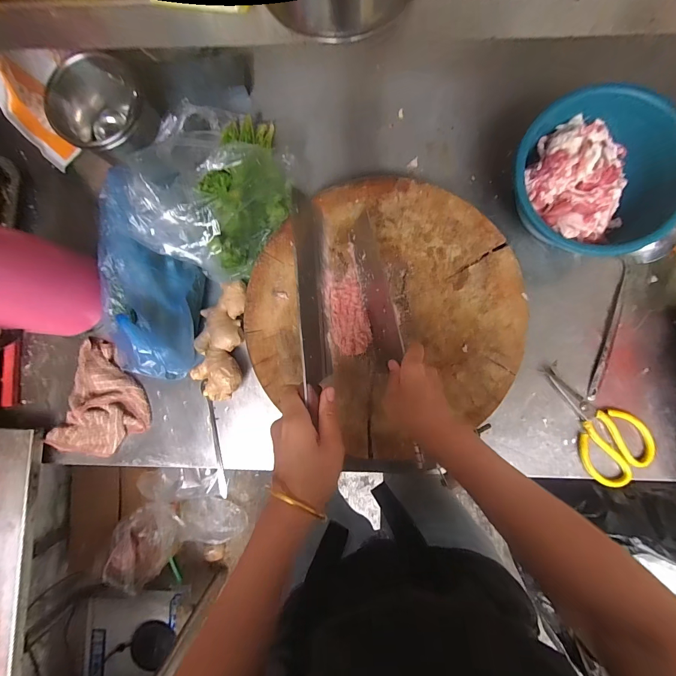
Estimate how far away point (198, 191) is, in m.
0.436
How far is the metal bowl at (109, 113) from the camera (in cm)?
49.9
